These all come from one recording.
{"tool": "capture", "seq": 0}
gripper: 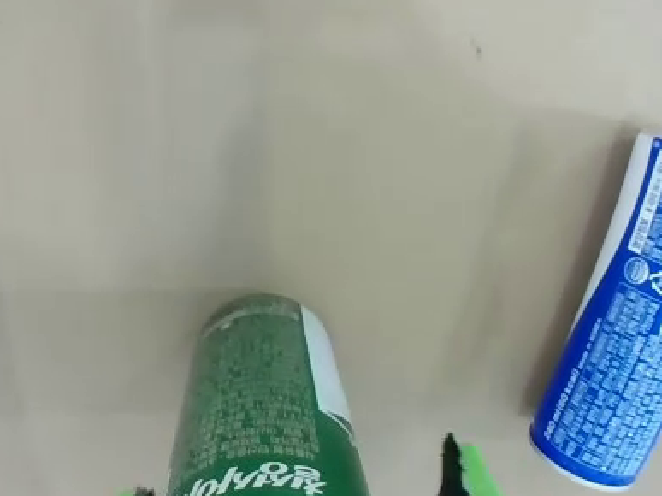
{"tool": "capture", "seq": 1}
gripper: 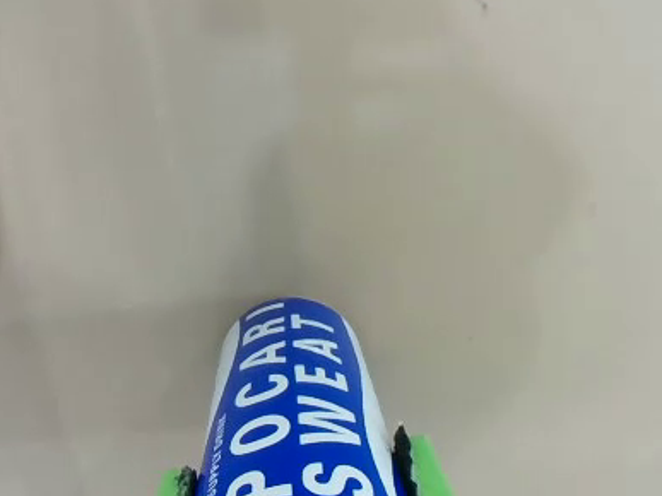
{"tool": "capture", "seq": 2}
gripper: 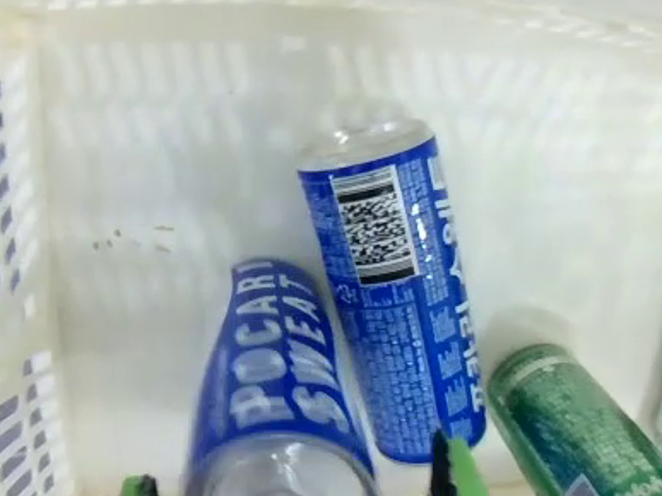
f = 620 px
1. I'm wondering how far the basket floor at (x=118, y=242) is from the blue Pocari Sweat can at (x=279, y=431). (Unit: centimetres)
15.1 cm
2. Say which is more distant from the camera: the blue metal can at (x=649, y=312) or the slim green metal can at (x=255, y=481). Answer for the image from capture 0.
The blue metal can
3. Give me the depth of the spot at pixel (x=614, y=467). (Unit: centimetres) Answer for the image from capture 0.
21.0 cm
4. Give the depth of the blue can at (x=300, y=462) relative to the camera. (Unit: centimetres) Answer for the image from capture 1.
11.7 cm
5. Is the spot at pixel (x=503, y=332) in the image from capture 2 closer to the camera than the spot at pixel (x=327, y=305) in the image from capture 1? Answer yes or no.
No
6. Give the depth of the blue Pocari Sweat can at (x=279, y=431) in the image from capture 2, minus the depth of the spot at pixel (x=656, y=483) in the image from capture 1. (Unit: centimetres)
-12.7 cm
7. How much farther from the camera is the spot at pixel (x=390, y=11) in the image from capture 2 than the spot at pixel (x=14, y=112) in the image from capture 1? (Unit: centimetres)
3.7 cm
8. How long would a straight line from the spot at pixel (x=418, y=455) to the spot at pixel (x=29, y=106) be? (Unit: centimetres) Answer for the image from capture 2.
21.1 cm
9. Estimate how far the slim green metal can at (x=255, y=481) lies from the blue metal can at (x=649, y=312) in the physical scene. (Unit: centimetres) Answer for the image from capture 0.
15.7 cm
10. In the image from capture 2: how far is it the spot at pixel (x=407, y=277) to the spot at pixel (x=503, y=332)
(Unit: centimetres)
9.3 cm
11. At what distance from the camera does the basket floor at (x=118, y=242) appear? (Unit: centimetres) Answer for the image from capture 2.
25.4 cm
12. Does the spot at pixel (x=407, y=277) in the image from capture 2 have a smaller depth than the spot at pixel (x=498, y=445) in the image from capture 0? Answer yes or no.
Yes
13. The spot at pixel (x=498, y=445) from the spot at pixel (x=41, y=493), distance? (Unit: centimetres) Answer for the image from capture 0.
20.7 cm
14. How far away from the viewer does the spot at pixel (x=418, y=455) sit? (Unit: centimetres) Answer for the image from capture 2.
23.9 cm
